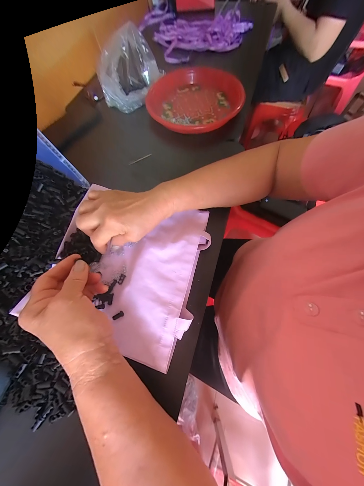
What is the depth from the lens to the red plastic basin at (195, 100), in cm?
41.2
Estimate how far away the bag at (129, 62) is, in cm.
40.6
